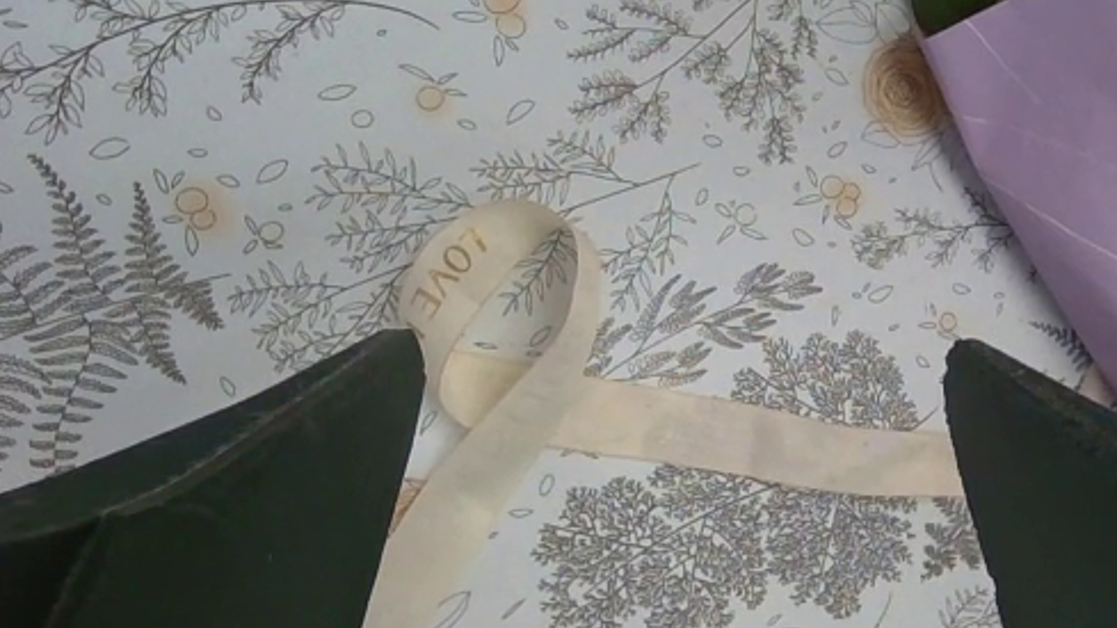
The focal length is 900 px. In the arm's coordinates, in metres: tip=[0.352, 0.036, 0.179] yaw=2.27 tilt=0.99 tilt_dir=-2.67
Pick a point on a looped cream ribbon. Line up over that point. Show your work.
Looped cream ribbon: pixel (515, 409)
Going straight down, the gripper lands at: (533, 333)
Gap right in the picture ~ -0.008 m
Gap up in the picture ~ -0.023 m
Picture right, in the arm's axes = (cos(yaw), sin(yaw)) = (cos(2.27), sin(2.27)) = (-0.644, 0.765)
Picture up, in the arm's axes = (-sin(yaw), cos(yaw)) = (-0.765, -0.644)
Move = gap right * picture right + gap up * picture up = -0.008 * (-0.644, 0.765) + (-0.023) * (-0.765, -0.644) = (0.023, 0.009) m
New position = tip + move = (0.352, 0.036) + (0.023, 0.009) = (0.375, 0.045) m
Length of the move = sqrt(0.023**2 + 0.009**2) = 0.025 m
Lined up already (within 0.02 m)? 0.025 >= 0.02, so no
